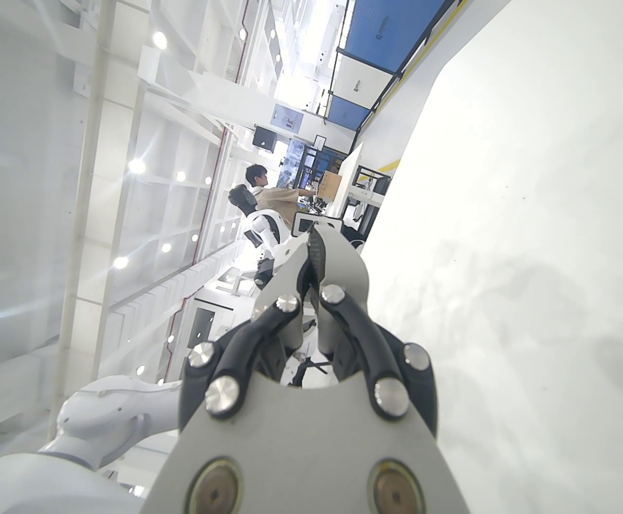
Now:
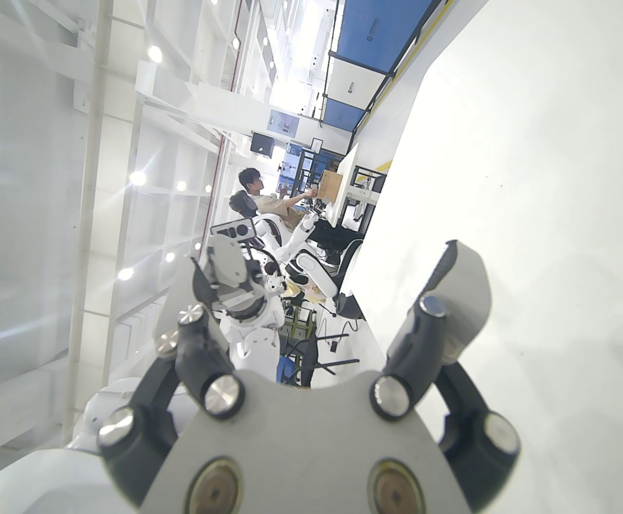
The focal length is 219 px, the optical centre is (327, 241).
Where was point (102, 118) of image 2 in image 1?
[102, 103]
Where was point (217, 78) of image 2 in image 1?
[222, 69]
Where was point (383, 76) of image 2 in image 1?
[390, 76]
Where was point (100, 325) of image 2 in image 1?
[93, 313]
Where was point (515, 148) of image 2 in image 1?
[539, 158]
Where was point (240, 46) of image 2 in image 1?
[247, 37]
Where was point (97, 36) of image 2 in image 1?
[101, 19]
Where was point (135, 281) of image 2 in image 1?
[130, 270]
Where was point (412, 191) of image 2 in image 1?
[419, 195]
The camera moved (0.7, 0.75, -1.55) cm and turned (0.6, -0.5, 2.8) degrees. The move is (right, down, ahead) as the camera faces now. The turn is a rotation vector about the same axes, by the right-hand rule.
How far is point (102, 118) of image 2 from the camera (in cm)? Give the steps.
Same point in image 1: (102, 103)
Lens distortion: small
Without the rotation = (102, 103) rotated by (-0.6, 0.5, -2.8) degrees = (101, 118)
Disparity in x = 101 − 102 = -1 px, too small to triangulate
Estimated depth ≈ 260.7 cm
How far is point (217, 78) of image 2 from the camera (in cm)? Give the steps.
Same point in image 1: (222, 69)
Lens distortion: small
Without the rotation = (222, 69) rotated by (-0.6, 0.5, -2.8) degrees = (217, 79)
Disparity in y = 79 − 78 = 1 px, too small to triangulate
Estimated depth ≈ 386.2 cm
